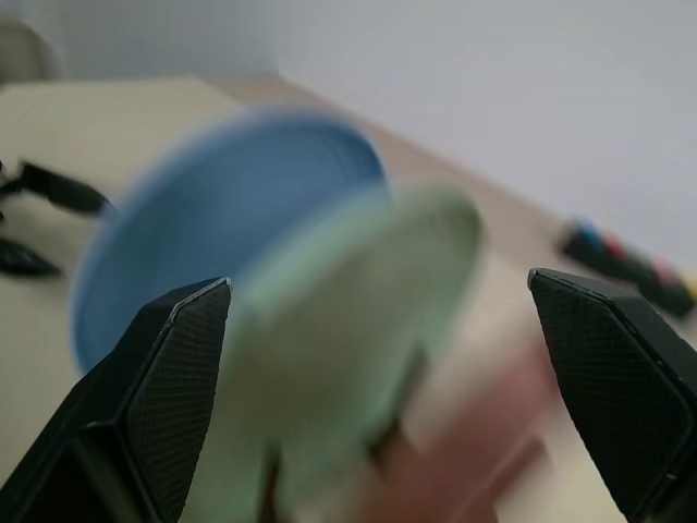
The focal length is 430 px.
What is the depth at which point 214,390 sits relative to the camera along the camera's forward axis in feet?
0.301

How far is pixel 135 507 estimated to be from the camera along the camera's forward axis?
62 millimetres

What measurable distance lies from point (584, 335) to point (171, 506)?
0.078 m

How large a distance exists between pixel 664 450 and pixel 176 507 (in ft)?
0.249

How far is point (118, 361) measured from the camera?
6.3 cm

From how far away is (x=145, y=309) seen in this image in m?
0.075

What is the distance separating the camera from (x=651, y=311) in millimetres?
71

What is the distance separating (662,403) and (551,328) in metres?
0.033

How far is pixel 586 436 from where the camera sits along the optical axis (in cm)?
8.0

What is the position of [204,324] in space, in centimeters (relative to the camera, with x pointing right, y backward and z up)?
(-2.7, -8.4, -1.2)

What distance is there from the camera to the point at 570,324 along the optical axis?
85mm

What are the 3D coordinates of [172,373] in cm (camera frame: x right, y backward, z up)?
(-2.8, -7.0, -1.8)

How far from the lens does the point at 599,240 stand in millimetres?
528

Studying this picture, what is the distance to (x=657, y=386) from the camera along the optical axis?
2.43 inches

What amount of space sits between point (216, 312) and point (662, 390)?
7.9 centimetres

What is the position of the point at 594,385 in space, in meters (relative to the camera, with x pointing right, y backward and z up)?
(0.046, -0.077, -0.022)

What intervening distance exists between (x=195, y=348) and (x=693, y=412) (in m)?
0.078
